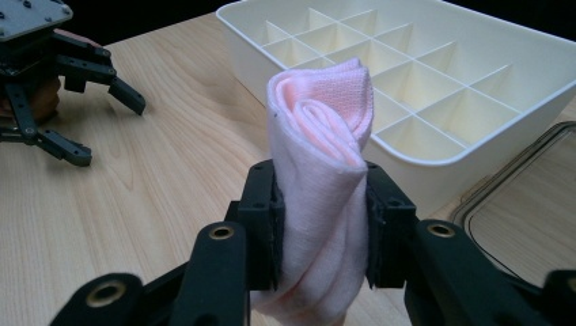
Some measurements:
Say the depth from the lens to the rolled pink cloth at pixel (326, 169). About 7.0 cm
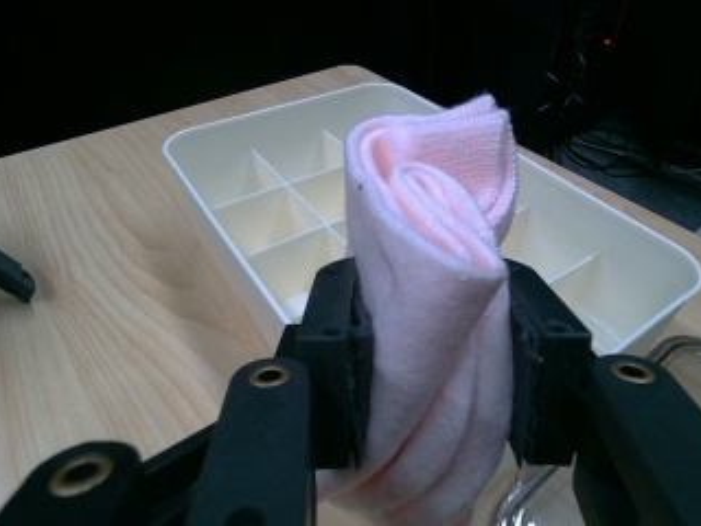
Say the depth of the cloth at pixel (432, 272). About 6.9 cm
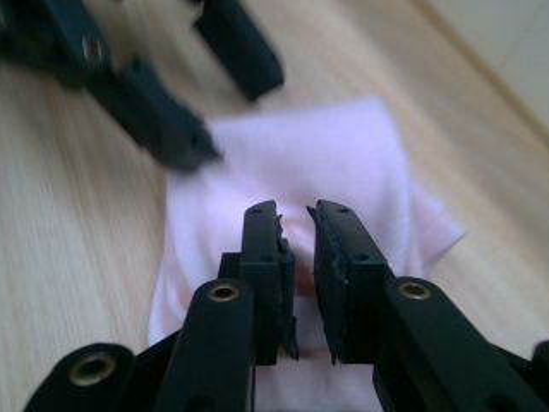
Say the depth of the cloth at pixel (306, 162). About 10.9 cm
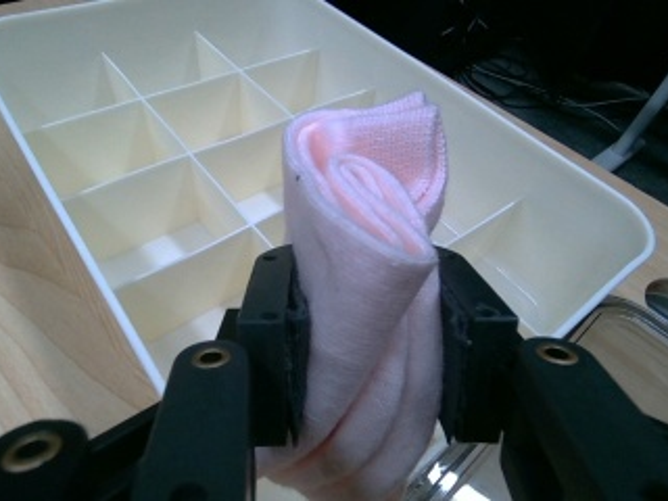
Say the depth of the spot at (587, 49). About 160.4 cm
